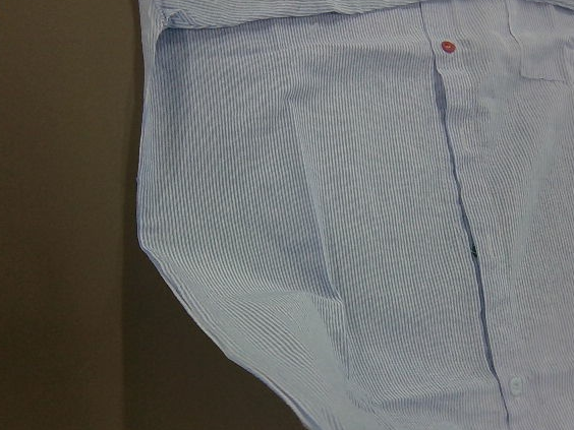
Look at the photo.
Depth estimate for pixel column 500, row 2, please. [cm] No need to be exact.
44

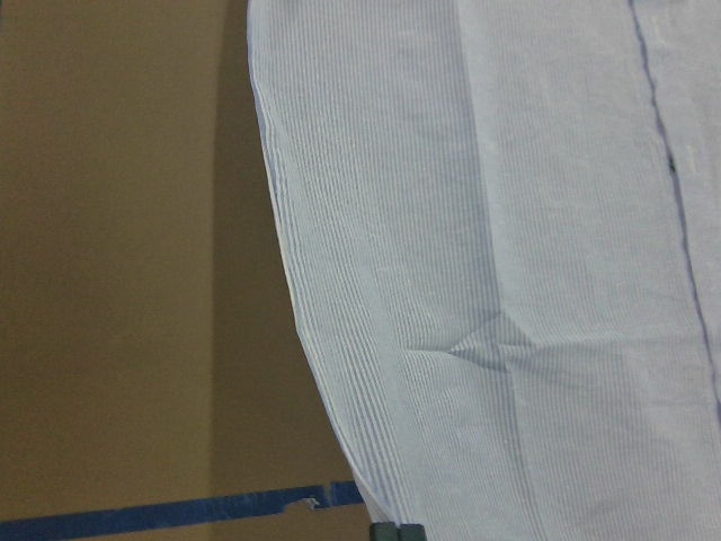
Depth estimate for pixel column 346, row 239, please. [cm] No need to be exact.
26

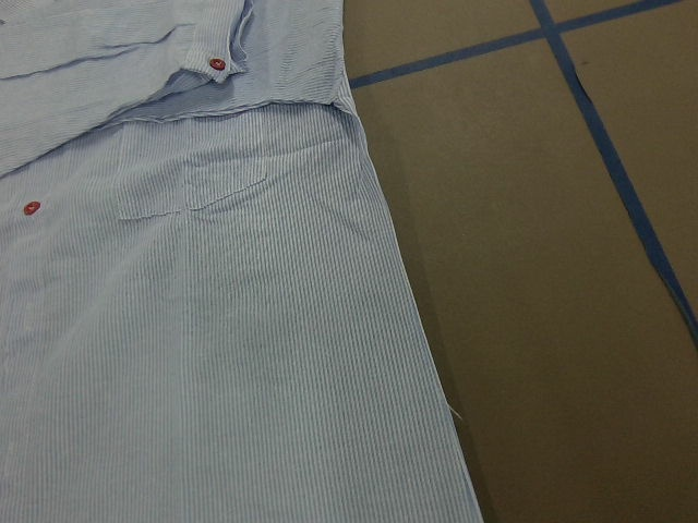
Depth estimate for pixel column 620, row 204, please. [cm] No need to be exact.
31

